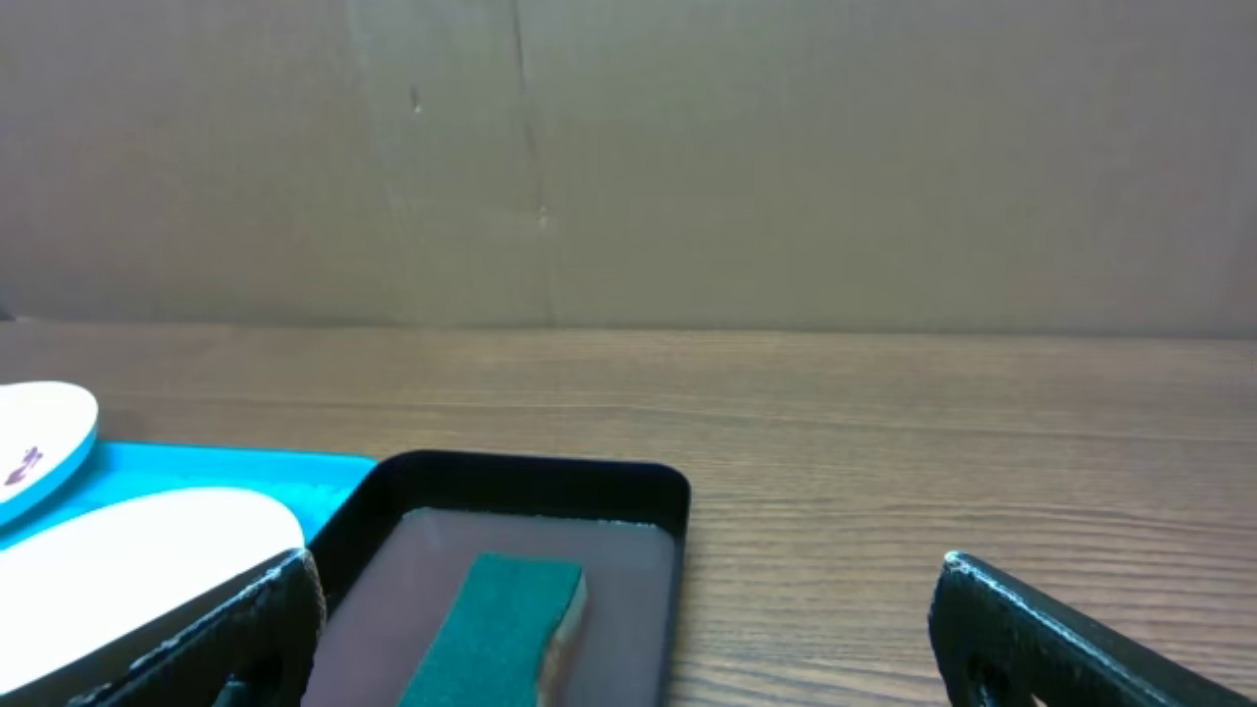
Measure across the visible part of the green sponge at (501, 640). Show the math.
Physical span ≈ 5.3 cm
Edges: (446, 620), (556, 661)
Apparent span = √((556 − 446)² + (661 − 620)²) = 117 px
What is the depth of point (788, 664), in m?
0.288
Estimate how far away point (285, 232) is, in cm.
65.5
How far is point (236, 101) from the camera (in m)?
0.598
